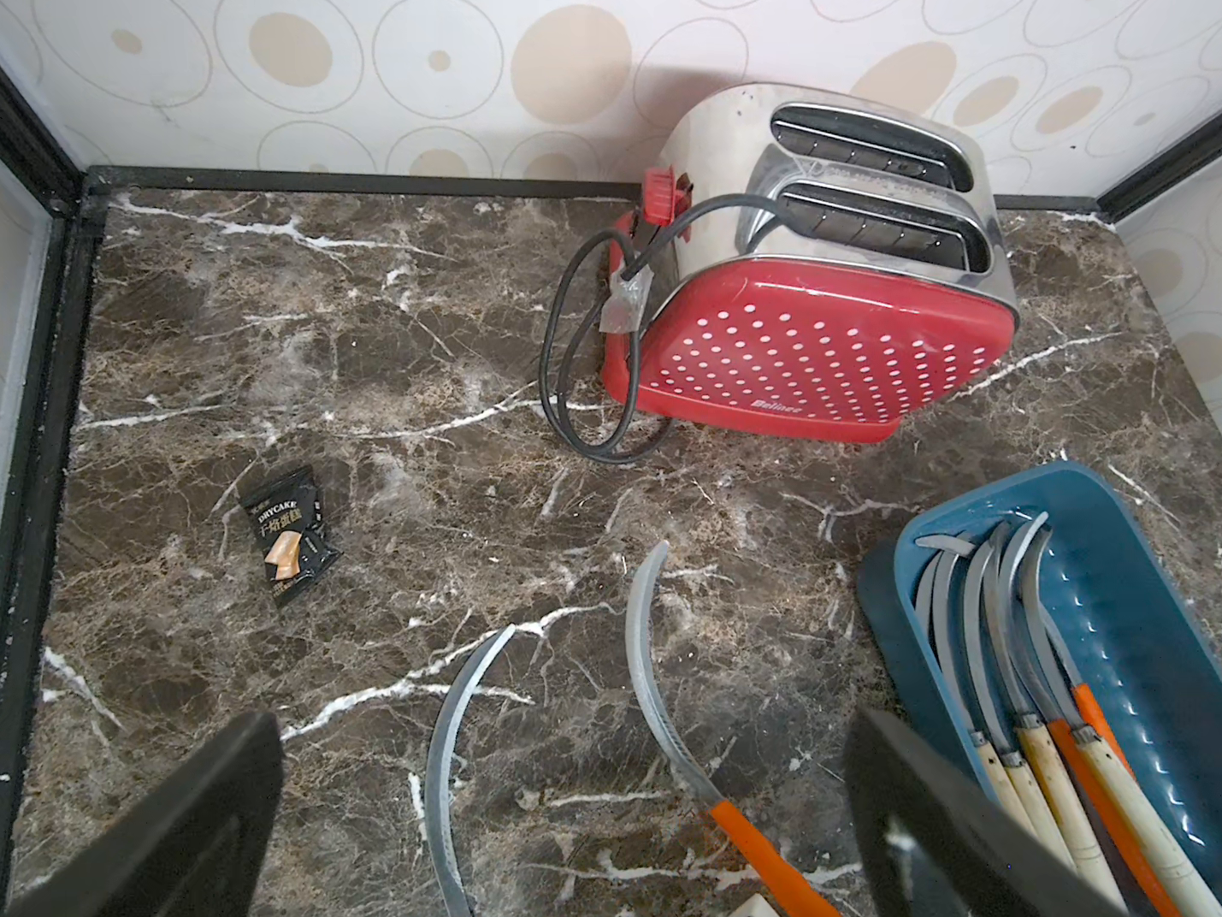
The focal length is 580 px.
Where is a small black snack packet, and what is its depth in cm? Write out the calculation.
Location: (283, 505)
Opposite edges: (274, 479), (311, 583)
Apparent size = √((311 - 274)² + (583 - 479)²) = 110 px
Actual size ≈ 7.6 cm
Depth = focal length × actual size / apparent size = 580 × 7.6 / 110 = 40.1 cm
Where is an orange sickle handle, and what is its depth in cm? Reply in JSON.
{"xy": [1076, 758], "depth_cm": 45.5}
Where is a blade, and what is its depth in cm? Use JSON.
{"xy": [437, 779], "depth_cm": 38.4}
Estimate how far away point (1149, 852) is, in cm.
41.8
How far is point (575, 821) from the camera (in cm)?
39.2
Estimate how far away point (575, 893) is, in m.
0.378
